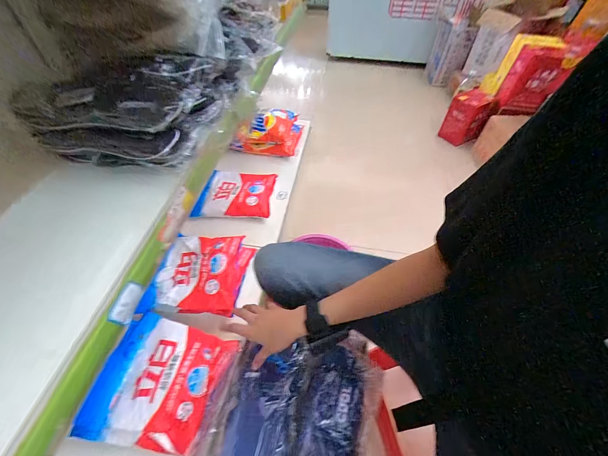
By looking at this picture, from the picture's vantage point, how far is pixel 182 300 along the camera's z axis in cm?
78.5

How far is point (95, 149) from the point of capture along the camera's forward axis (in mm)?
424

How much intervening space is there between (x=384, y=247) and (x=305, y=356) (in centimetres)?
140.0

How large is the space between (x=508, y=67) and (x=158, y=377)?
1966 millimetres

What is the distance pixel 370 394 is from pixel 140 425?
51.6 centimetres

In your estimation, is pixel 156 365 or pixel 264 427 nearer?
pixel 264 427

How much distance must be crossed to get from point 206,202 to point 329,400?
808 millimetres

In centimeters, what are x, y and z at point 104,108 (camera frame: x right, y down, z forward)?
(-31.3, -18.8, 42.8)

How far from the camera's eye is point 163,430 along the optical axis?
1.967 feet

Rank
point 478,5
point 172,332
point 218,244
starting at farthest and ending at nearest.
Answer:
point 478,5, point 218,244, point 172,332

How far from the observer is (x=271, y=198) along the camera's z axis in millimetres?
1103

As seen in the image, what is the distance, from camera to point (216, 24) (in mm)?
520

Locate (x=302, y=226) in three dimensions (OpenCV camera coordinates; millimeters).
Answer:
(-8, -11, 1511)

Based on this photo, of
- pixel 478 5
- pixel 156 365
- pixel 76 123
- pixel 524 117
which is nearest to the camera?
pixel 76 123

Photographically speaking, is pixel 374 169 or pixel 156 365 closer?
pixel 156 365

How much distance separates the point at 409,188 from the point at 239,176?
1.362 metres

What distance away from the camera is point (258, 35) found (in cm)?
67.7

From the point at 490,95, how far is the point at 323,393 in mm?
1588

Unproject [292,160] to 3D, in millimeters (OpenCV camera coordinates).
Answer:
(-51, -314, 1265)

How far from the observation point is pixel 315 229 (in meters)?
1.575

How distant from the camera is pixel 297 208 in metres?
1.489

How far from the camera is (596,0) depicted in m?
1.241

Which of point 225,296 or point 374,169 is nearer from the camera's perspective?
point 225,296
